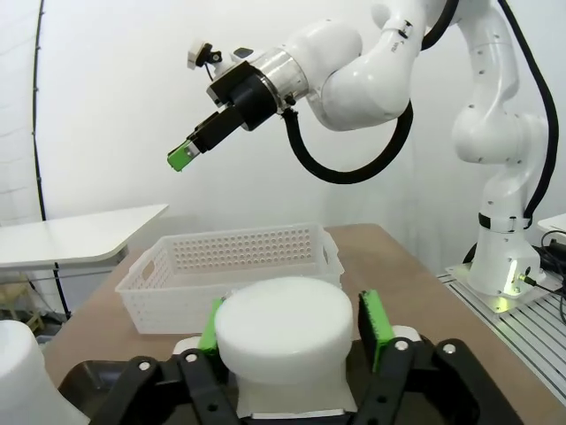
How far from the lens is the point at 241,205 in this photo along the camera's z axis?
134.4cm

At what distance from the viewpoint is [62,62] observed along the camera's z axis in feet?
3.756

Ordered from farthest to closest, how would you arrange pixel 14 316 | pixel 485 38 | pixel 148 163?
pixel 14 316 → pixel 148 163 → pixel 485 38

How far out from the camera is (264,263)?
22.20 inches

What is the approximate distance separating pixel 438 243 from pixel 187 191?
1.167 m

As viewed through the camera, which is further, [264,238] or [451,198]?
[451,198]

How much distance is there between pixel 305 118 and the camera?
1251 mm

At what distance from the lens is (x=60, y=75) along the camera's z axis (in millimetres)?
1164

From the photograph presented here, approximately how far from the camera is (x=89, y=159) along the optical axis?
1.276 m

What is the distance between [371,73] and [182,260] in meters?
0.437

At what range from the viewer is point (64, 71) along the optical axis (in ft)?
3.803

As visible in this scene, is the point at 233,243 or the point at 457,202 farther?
the point at 457,202

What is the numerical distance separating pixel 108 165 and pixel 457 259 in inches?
67.44

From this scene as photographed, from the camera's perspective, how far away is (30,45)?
111.0 cm

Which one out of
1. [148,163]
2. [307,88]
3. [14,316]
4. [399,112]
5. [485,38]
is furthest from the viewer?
[14,316]

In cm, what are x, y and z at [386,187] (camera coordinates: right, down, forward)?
(45.0, -12.6, 132.7)

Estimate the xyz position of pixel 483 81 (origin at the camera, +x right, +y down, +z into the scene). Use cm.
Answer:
(39.8, -26.7, 50.8)

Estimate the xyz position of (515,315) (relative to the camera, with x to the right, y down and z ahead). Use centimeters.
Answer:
(46.1, 19.6, 49.4)

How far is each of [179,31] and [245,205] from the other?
2.632 ft

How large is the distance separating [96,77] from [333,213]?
1.231m

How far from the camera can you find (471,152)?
0.535m

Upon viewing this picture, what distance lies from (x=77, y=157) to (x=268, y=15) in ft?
3.490

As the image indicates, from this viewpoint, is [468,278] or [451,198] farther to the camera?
[451,198]
